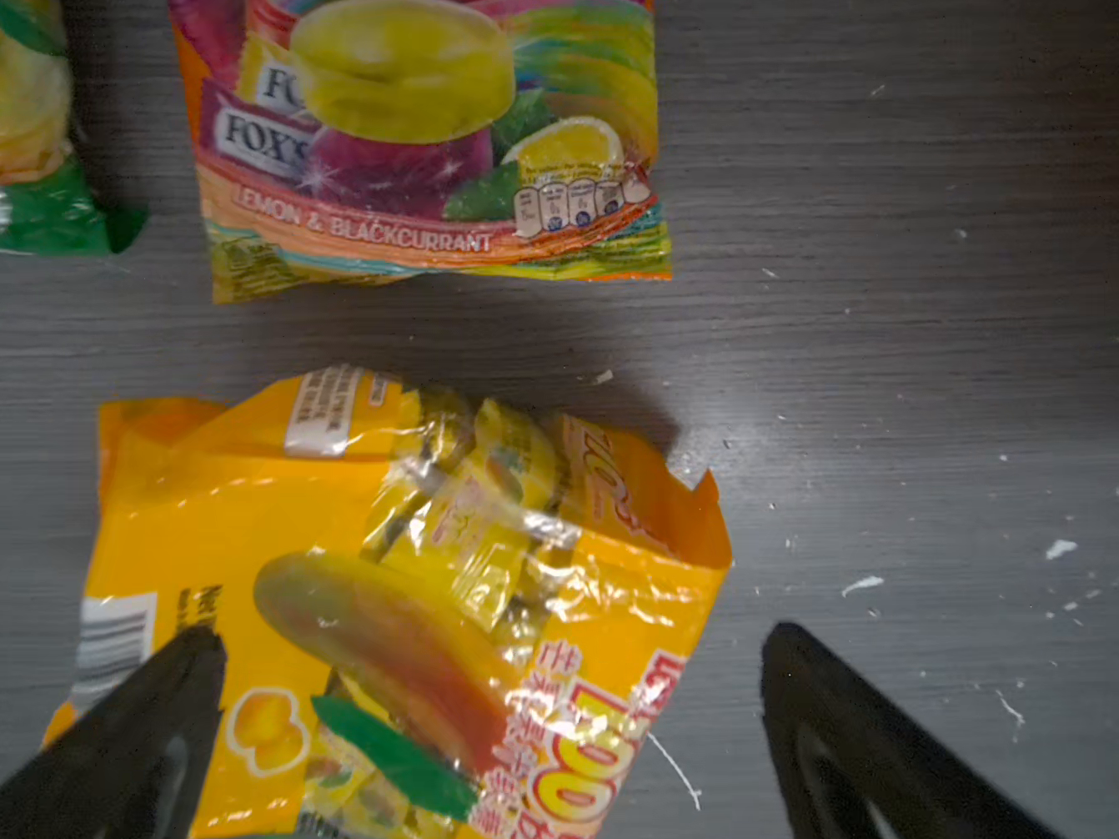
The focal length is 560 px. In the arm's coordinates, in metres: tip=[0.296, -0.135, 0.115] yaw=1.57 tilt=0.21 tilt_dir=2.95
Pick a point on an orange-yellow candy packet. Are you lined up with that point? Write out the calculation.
Orange-yellow candy packet: at (451, 573)
Where the gripper would land: (473, 524)
Error right in the image ~ -0.006 m
Error up in the image ~ -0.012 m
Image right, in the arm's axes = (cos(yaw), sin(yaw)) = (cos(1.57), sin(1.57)) = (0.001, 1.000)
Image up, in the arm's axes = (-sin(yaw), cos(yaw)) = (-1.000, 0.001)
Move = error right * image right + error up * image up = -0.006 * (0.001, 1.000) + (-0.012) * (-1.000, 0.001) = (0.012, -0.006) m
Target = tip + move = (0.296, -0.135) + (0.012, -0.006) = (0.308, -0.141) m
Length of the move = sqrt(0.012**2 + (-0.006)**2) = 0.013 m
Lined up (within 0.02 m)? 0.013 < 0.02, so yes
